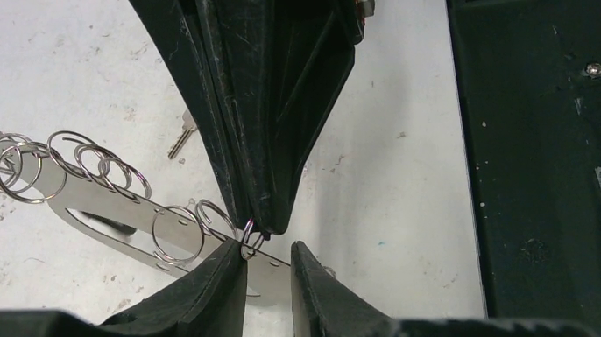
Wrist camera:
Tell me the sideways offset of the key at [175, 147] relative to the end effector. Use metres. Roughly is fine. 0.07 left
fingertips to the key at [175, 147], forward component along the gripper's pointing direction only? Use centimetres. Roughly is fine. 13
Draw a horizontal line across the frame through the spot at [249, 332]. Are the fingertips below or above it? above
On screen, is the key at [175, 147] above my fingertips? yes
